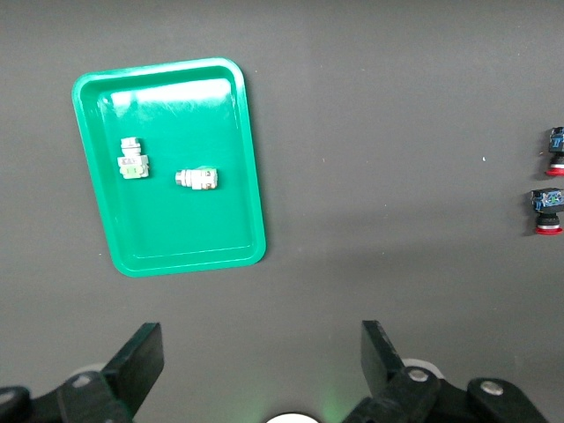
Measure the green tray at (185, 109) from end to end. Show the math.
Real size ≈ 33.2 cm
Edge pixels: (155, 65), (182, 271)
Size in the image = √((182 − 155)² + (271 − 65)²) = 208 px
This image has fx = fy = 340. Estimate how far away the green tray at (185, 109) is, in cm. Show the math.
Depth = focal length × real size / size in the image = 340 × 33.2 / 208 = 54.3 cm
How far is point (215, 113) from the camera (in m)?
0.550
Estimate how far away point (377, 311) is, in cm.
63.7
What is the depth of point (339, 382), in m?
0.675
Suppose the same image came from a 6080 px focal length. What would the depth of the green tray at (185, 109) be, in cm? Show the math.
Depth = focal length × real size / size in the image = 6080 × 33.2 / 208 = 970.5 cm
